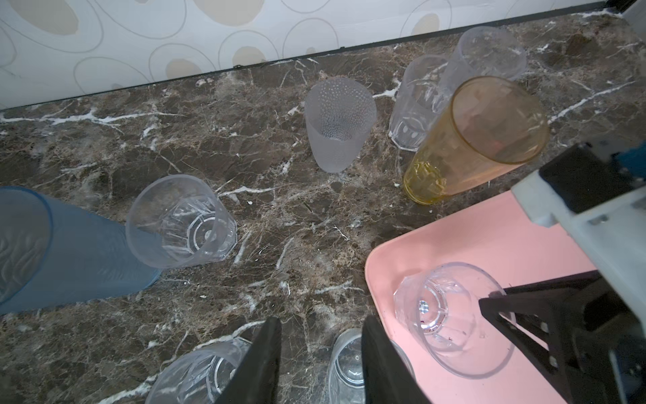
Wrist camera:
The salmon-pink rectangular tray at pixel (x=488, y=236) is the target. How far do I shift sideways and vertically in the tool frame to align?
Right: 0.225 m; down: 0.085 m
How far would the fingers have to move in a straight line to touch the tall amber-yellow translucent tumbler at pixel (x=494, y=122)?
About 0.242 m
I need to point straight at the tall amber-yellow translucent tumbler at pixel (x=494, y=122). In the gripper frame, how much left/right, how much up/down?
Right: 0.171 m; up: 0.054 m
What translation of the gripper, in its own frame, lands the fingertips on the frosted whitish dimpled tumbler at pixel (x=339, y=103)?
Right: 0.026 m; up: 0.066 m; forward: 0.221 m
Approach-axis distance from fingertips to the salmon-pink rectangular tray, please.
About 0.185 m
